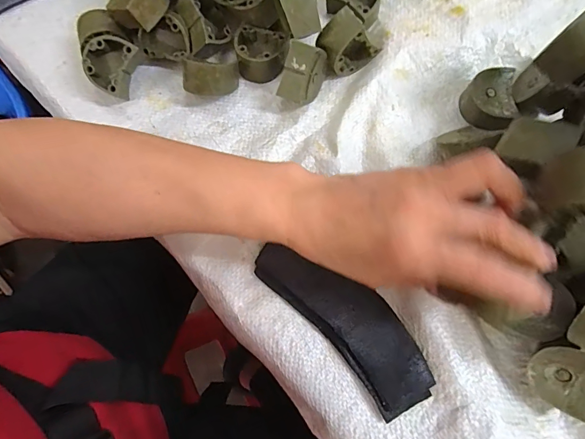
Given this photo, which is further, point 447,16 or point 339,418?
point 447,16

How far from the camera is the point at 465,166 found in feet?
0.69

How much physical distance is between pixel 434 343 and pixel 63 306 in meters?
0.36

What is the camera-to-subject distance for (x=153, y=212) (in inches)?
8.95

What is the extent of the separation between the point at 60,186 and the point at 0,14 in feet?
0.95

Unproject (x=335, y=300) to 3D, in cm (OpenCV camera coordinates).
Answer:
(3.1, 5.8, 27.9)

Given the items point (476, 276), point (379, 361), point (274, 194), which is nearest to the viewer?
point (476, 276)

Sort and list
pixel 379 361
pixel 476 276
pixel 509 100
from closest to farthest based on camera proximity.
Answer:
pixel 476 276, pixel 379 361, pixel 509 100

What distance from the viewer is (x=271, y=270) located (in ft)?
0.95

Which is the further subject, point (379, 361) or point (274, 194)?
point (379, 361)

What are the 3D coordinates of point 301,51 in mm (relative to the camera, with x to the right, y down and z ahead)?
(7, -131, 303)

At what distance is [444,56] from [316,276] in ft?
0.72

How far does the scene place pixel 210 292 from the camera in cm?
30.4

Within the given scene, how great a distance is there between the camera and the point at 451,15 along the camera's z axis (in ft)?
1.14

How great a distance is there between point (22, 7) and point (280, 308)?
0.38 metres

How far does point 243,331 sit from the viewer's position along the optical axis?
0.972ft

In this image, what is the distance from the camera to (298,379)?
0.28m

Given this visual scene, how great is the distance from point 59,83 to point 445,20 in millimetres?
351

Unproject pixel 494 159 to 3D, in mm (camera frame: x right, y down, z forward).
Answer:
(106, -31, 207)

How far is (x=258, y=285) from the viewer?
0.29 m

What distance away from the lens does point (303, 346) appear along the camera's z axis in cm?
28.2

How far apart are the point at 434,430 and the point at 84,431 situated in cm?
24.1

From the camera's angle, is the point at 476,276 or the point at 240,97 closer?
the point at 476,276
